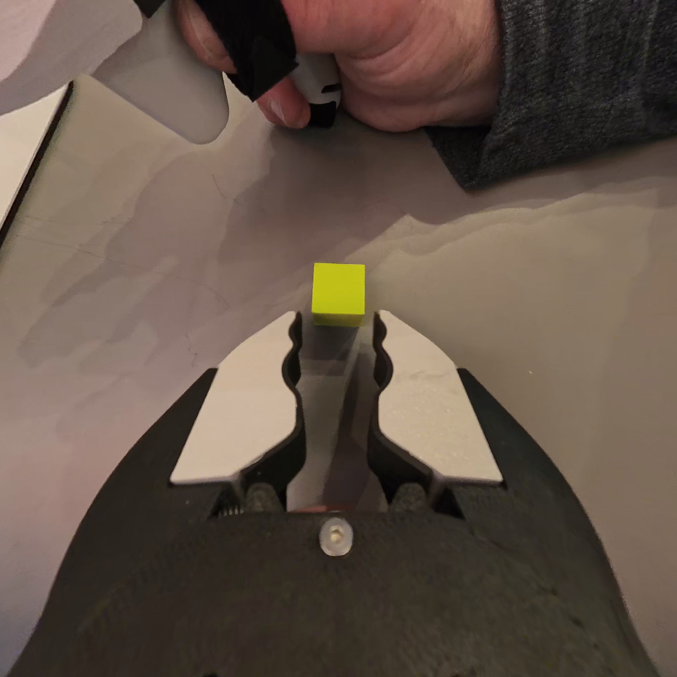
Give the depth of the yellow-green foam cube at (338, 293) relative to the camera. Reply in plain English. From where the picture was taken, the yellow-green foam cube at (338, 293) is about 13.5 centimeters away.
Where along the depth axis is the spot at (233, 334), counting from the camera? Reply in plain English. The distance between the lens and the spot at (233, 334) is 15.6 centimeters.
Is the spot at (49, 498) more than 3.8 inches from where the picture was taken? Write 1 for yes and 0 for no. 1
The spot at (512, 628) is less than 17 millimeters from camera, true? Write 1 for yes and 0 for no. 0
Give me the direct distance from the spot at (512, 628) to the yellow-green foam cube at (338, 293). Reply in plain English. Between the spot at (512, 628) and the yellow-green foam cube at (338, 293), the distance is 11.6 centimeters.
